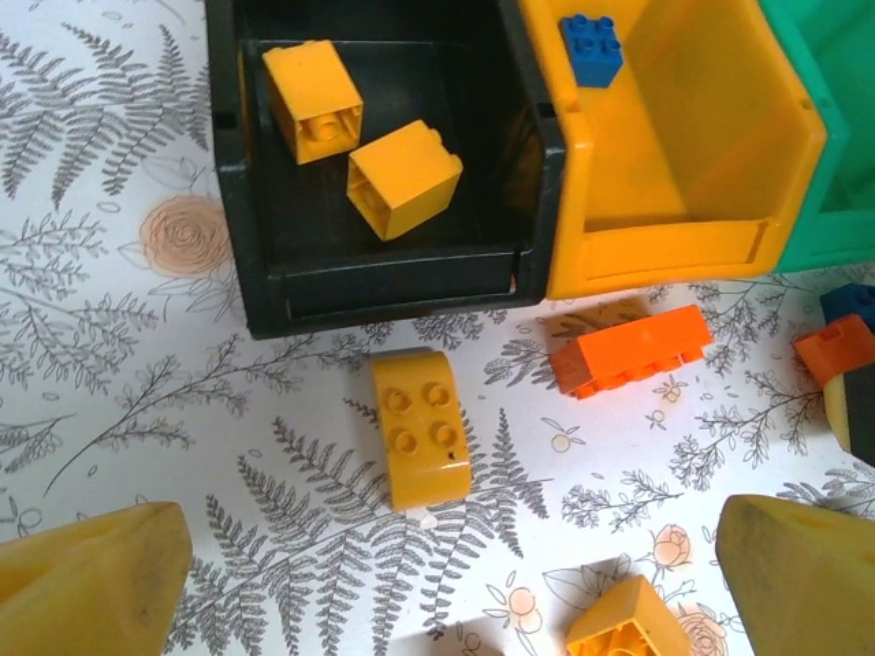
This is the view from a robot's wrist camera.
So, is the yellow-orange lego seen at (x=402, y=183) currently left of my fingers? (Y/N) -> Y
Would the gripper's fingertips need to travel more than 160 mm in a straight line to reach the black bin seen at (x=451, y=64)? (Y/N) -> Y
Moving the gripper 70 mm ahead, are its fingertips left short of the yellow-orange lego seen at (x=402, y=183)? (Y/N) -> Y
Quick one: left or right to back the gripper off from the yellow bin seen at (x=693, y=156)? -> Left
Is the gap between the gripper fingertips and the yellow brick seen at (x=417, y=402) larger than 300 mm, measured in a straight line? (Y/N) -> N
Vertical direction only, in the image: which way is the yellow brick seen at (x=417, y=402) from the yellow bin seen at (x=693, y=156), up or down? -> Down
